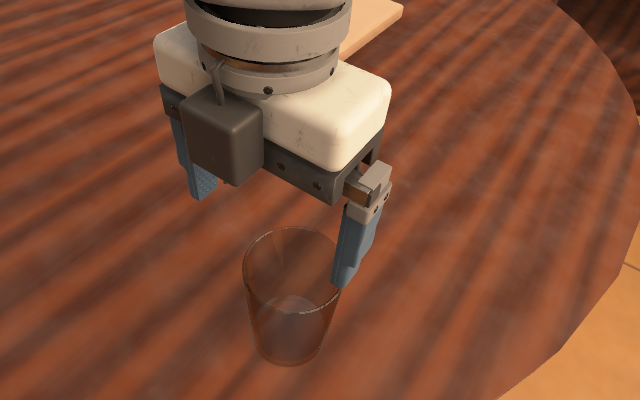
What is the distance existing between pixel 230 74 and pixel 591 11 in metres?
1.301

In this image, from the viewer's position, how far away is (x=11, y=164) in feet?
1.563

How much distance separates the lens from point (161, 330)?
1.210 ft

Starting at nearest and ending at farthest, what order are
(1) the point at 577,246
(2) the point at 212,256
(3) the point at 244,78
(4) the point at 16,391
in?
(3) the point at 244,78, (4) the point at 16,391, (2) the point at 212,256, (1) the point at 577,246

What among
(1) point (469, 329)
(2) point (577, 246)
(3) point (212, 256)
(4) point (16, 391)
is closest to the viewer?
(4) point (16, 391)

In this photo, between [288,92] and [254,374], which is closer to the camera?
[288,92]

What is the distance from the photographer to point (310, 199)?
483 mm

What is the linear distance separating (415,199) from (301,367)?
231 millimetres

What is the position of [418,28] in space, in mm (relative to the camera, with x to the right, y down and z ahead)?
(174, -303, 778)

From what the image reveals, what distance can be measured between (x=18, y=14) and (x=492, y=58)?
75.8 centimetres

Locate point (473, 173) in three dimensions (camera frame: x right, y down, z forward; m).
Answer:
(0.187, -0.032, 0.536)

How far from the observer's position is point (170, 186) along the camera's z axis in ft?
1.563

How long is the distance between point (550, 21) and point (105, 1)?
811mm

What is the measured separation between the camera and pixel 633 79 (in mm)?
1035

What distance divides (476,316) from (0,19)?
0.782 m

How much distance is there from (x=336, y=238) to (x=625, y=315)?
36.97 inches

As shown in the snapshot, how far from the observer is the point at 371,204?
0.211 metres

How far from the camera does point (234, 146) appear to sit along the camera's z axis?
18.7cm

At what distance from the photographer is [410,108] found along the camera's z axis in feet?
2.015

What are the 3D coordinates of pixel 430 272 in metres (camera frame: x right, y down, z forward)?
(0.109, 0.071, 0.433)

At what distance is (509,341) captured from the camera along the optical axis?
1.285ft

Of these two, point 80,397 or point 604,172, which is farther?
point 604,172

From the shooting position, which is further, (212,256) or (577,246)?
(577,246)
